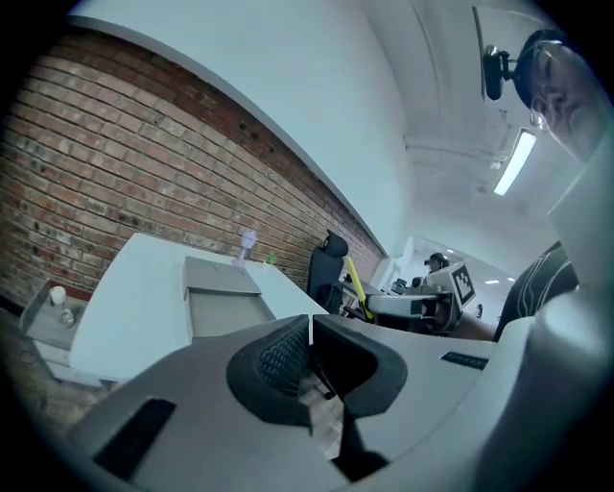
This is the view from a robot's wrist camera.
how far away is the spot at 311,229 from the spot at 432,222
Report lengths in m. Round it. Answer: 3.00
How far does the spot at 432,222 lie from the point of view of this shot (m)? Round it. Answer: 2.51
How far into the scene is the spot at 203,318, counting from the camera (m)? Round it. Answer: 0.28
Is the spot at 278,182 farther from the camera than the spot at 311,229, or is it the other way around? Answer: spot at 311,229
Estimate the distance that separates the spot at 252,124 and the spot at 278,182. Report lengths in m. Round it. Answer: 0.33
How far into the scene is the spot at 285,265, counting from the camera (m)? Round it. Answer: 1.06
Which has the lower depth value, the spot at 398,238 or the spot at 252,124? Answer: spot at 252,124
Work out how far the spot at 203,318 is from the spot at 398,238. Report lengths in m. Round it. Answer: 3.47
